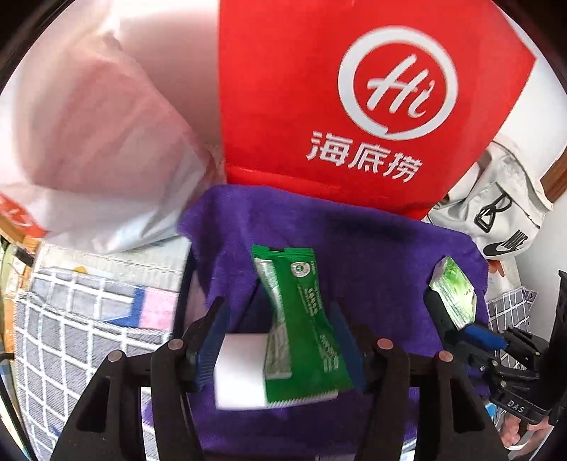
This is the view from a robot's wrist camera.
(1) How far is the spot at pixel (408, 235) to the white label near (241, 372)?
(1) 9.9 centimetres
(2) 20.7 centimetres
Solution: 2
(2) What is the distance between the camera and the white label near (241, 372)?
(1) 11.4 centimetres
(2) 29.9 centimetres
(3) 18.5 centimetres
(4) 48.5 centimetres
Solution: 1
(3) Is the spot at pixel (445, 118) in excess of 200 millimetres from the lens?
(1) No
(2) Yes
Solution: 1
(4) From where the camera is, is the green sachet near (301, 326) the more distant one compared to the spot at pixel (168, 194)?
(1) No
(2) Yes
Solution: 1
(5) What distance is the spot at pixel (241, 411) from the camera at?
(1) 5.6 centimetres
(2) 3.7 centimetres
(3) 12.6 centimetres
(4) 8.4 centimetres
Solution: 3
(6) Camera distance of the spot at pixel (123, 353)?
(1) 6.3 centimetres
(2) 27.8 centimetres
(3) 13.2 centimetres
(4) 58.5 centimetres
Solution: 1
